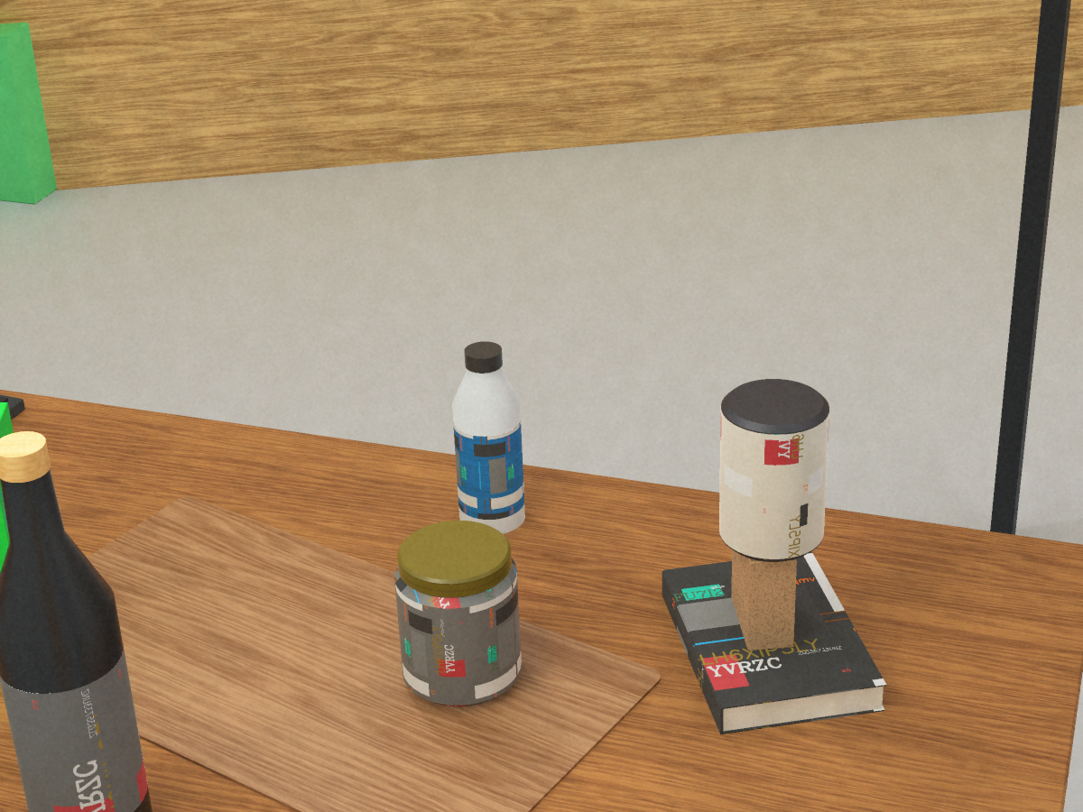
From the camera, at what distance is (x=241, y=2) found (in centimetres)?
391.5

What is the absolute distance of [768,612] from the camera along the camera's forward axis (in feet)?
4.36

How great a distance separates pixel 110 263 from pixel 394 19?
0.81 meters

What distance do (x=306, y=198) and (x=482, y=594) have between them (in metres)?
2.77

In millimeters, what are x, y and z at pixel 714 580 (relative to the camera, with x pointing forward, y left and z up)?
(1425, -132, -133)

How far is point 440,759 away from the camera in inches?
50.53

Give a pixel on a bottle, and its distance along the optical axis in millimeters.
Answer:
[61, 654], 1110 millimeters

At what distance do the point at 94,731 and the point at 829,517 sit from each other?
65.5 centimetres

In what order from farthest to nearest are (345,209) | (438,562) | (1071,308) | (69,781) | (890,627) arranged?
(345,209) → (1071,308) → (890,627) → (438,562) → (69,781)

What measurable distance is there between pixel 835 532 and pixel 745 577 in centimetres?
20.9

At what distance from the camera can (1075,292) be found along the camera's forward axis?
11.288 feet

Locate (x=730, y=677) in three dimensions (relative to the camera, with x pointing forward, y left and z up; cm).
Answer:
(131.9, -13.3, -19.1)

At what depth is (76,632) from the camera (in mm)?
1110

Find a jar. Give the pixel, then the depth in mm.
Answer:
(458, 613), 1287 mm

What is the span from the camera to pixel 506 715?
4.342 feet

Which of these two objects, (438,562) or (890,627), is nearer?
(438,562)

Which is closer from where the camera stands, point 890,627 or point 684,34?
point 890,627

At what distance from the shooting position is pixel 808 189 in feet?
12.83

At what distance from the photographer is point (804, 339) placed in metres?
3.31
